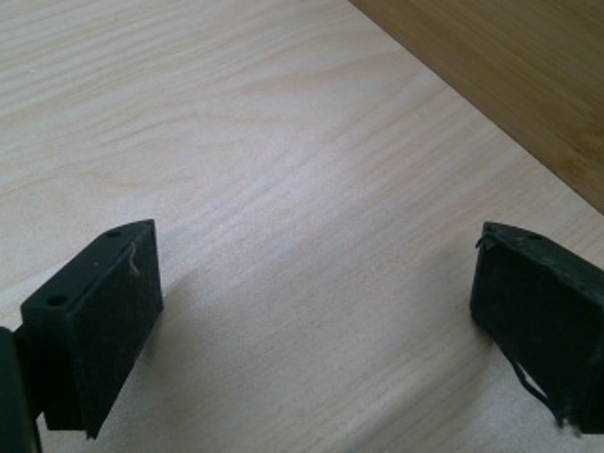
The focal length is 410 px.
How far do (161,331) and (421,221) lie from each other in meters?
0.074

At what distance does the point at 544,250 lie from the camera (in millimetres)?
78

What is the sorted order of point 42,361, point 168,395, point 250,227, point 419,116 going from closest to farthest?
1. point 42,361
2. point 168,395
3. point 250,227
4. point 419,116

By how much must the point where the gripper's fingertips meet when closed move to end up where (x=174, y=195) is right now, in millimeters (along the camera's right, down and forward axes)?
(-41, -16, 2)

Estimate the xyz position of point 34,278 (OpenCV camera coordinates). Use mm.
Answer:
(-69, 14, 103)

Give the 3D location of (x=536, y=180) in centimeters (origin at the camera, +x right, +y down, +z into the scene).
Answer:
(6.9, -1.4, 12.3)

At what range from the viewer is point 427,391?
0.094 metres

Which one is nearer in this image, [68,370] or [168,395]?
[68,370]

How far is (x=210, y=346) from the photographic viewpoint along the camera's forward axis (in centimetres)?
9.6

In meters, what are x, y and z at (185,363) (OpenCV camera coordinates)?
(-0.027, 0.032, 0.094)

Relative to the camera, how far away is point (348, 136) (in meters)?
0.128

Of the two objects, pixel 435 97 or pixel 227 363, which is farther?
pixel 435 97

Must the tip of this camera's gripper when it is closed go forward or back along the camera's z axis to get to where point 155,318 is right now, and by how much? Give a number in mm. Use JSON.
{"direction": "back", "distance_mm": 17}

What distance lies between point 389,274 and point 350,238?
0.046 feet

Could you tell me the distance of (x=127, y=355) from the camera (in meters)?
0.075

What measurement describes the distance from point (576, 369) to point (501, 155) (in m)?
0.077

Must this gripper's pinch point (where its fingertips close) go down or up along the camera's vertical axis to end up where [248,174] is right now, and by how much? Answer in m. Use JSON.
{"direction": "up", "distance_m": 0.023}

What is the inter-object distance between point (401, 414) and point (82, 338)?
0.068m

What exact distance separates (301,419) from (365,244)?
46 mm

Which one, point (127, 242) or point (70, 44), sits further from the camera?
point (70, 44)

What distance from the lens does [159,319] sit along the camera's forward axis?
0.325 feet

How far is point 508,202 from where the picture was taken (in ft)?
0.389

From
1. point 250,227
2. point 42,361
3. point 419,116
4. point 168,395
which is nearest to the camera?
point 42,361

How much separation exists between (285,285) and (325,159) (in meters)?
0.042

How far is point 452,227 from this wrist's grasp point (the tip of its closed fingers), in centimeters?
3.7

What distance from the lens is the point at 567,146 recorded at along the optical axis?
0.116 metres

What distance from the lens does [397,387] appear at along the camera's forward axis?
3.70 inches
